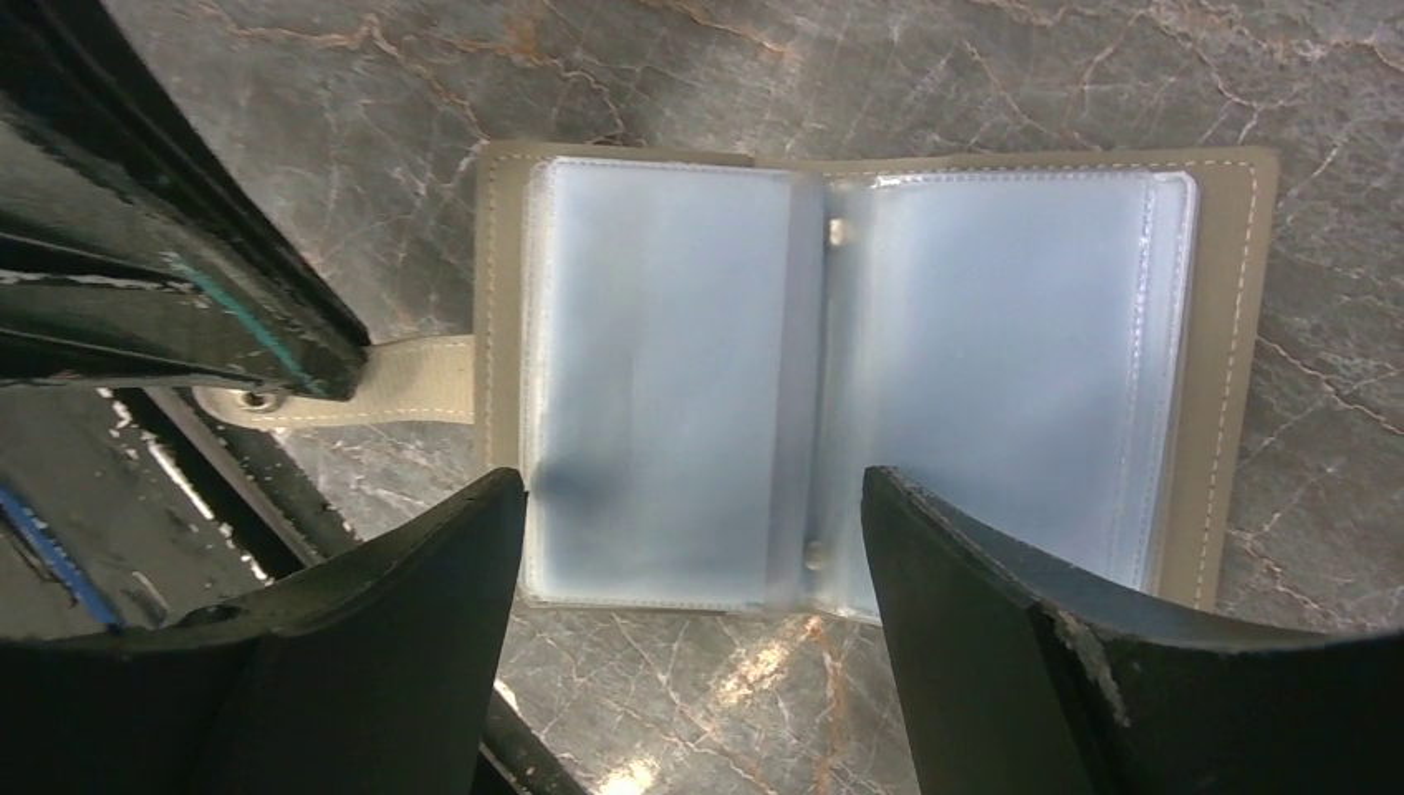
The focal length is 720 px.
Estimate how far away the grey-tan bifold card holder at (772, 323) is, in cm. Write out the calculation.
True span ≈ 18.1 cm
Opposite edges: (366, 379), (1245, 385)
Span in pixels = sqrt((1245 - 366)^2 + (385 - 379)^2) = 879 px
Distance = focal length * true span / span in pixels = 720 * 18.1 / 879 = 14.8 cm
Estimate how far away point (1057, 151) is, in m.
0.15
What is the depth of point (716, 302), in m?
0.15
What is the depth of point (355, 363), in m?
0.15
